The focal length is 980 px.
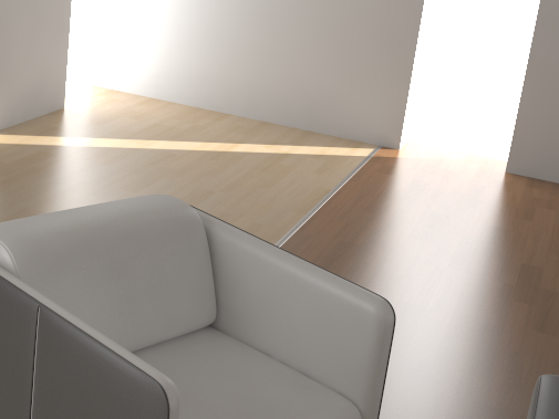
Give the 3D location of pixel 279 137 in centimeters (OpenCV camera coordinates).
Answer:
(0, -47, 638)

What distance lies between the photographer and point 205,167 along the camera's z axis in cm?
556

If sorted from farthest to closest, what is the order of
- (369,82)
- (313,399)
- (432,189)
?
(369,82), (432,189), (313,399)

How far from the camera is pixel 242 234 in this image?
2804mm

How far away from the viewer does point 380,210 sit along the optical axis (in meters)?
5.24

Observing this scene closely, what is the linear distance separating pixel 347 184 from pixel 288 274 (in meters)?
2.98

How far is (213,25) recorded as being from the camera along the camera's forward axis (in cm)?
665

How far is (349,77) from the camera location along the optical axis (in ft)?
21.1

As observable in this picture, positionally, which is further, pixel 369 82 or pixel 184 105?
pixel 184 105

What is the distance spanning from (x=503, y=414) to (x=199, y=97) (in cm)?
399

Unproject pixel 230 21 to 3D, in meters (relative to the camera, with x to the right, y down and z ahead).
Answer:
(-0.33, -1.28, 6.60)

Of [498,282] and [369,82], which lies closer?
[498,282]

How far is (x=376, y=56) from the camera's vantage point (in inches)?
250

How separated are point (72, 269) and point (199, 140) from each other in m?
3.60

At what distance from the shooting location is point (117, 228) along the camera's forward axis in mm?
2646

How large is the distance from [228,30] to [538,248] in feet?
8.93

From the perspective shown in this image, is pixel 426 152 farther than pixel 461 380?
Yes

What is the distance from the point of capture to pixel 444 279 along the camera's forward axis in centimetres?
444

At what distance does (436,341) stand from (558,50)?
283 centimetres

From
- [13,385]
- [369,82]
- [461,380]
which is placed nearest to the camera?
[13,385]

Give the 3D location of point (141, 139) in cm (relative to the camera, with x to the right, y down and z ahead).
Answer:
(-83, -42, 592)

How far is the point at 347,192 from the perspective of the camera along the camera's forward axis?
215 inches

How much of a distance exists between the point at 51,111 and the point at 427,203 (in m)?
2.48
